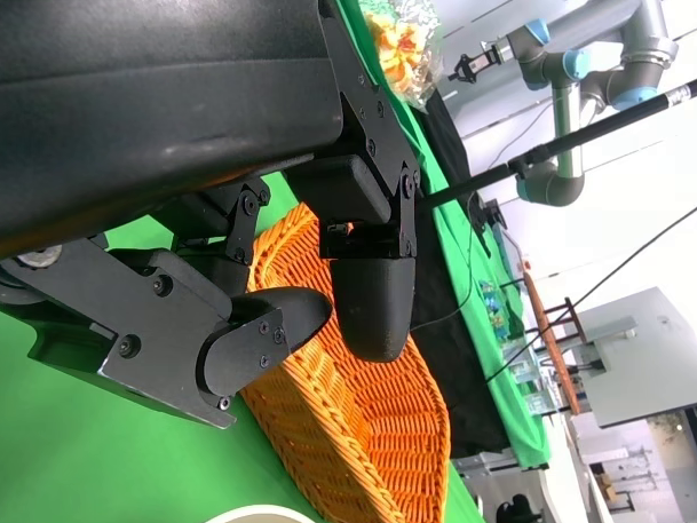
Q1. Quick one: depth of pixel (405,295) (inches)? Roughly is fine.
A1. Around 5 inches

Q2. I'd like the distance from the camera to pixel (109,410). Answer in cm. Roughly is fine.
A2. Around 26 centimeters

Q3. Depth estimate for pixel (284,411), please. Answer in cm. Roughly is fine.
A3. Around 33 centimeters

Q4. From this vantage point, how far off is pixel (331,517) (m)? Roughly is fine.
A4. Around 0.37 meters

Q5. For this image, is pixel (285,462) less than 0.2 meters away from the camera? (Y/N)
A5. N

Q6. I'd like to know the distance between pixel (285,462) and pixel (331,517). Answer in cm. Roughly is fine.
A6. Around 6 centimeters

